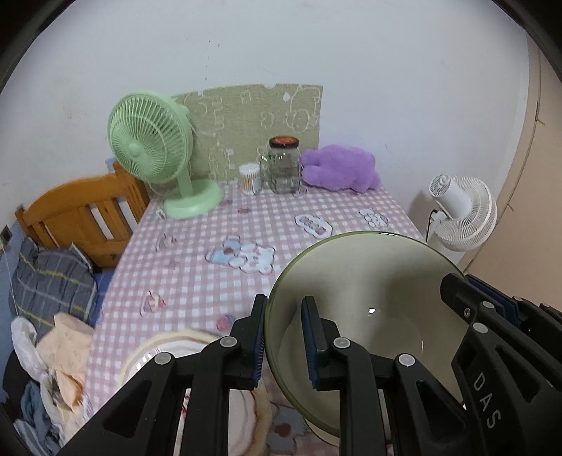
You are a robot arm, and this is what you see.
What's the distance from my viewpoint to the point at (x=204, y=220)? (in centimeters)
48.1 cm
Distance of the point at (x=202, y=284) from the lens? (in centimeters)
35.6 cm
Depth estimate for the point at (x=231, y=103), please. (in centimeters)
46.1 cm
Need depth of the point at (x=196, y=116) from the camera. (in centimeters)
46.8 cm
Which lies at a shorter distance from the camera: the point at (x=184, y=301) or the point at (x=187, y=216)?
the point at (x=184, y=301)
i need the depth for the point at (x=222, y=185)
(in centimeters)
59.2 cm
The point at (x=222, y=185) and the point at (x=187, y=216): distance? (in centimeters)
15.8 cm
